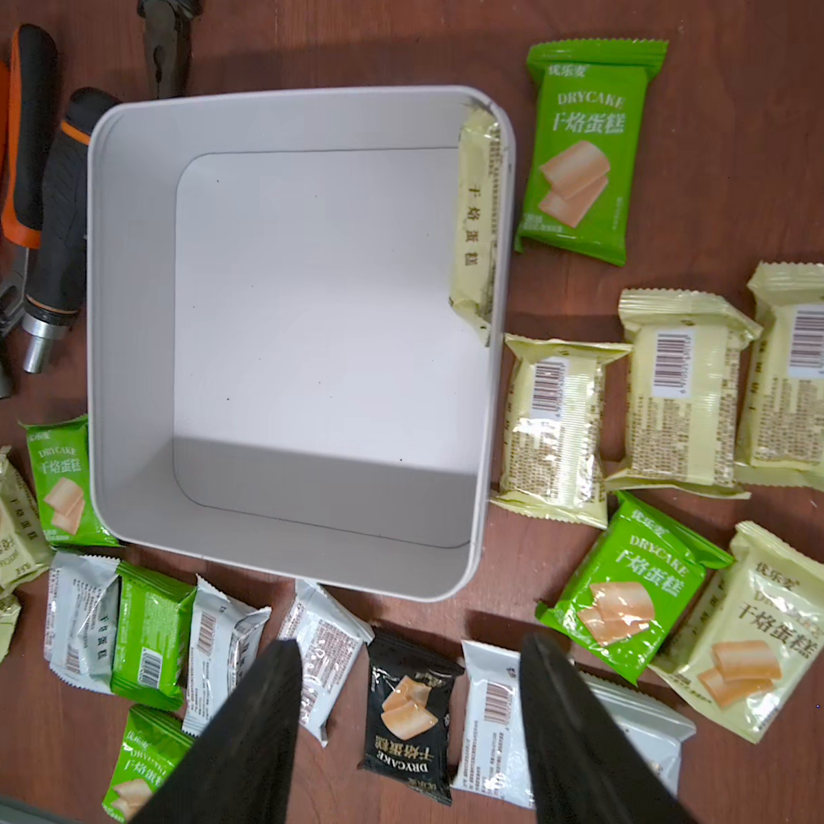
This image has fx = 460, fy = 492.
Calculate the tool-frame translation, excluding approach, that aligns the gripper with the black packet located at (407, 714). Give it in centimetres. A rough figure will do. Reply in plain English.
The sideways and vertical offset from the gripper's axis to the black packet located at (407, 714) is 1 cm left and 15 cm down.
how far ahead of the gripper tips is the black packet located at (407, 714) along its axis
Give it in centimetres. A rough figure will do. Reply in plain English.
The forward offset of the black packet located at (407, 714) from the gripper's fingertips along the gripper's axis is 8 cm.
